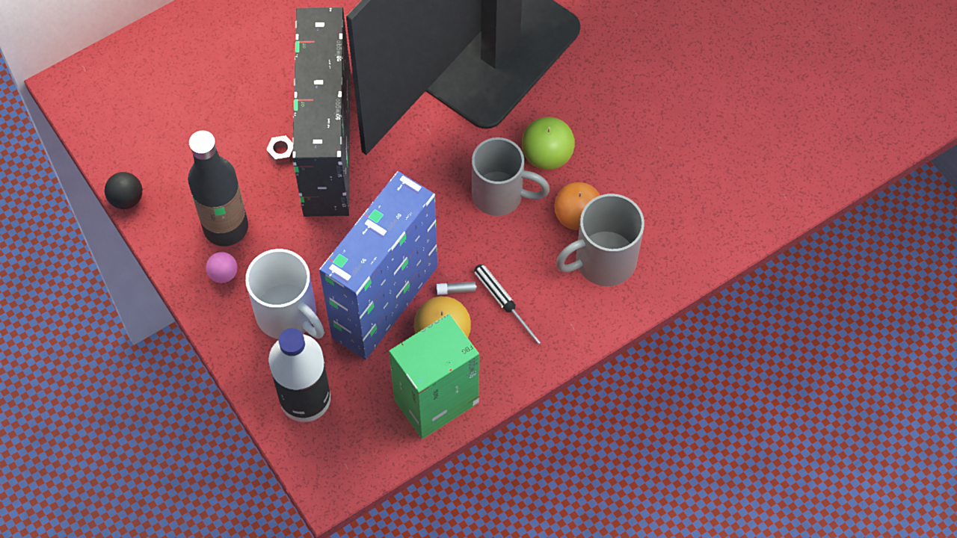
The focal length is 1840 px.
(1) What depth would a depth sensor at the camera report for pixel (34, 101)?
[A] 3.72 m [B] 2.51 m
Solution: B
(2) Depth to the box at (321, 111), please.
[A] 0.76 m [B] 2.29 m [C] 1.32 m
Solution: B
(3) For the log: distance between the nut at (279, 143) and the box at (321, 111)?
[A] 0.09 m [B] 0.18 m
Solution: B
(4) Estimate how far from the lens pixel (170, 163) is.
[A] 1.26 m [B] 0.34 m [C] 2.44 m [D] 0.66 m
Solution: C
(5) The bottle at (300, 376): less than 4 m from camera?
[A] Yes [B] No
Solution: A
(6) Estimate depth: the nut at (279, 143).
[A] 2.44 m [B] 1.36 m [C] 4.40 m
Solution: A
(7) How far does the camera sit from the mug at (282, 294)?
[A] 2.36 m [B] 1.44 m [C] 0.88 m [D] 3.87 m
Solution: A
